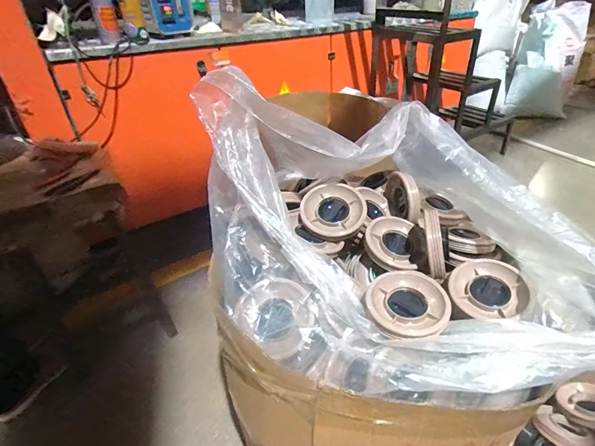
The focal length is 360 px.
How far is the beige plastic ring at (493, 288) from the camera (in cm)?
59.1
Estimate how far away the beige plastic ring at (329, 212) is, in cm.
70.2
